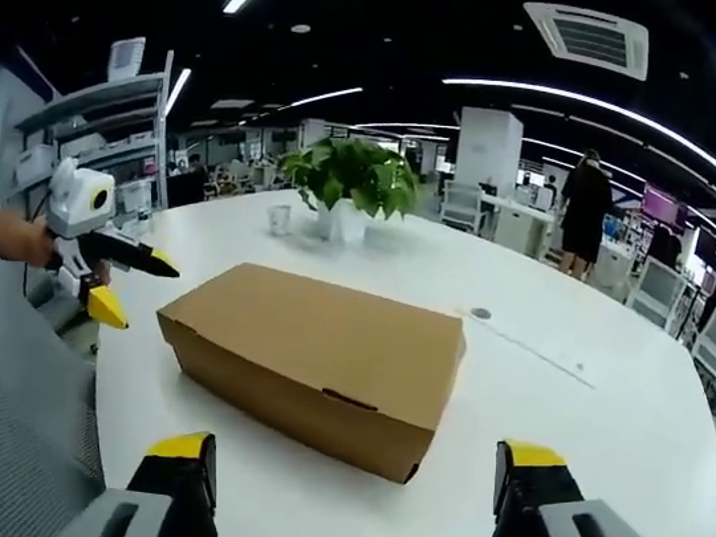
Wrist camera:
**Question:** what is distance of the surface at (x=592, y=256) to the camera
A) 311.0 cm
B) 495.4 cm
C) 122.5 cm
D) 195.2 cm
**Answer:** D

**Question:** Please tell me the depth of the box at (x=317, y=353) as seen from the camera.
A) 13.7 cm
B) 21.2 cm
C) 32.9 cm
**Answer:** B

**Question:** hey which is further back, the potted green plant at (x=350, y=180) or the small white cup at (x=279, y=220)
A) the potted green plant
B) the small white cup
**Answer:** B

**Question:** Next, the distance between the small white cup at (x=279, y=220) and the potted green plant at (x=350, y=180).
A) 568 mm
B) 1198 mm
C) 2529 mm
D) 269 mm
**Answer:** D

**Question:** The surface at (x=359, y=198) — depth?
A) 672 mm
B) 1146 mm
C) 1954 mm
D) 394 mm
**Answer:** A

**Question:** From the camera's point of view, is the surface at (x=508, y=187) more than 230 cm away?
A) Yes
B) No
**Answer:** A

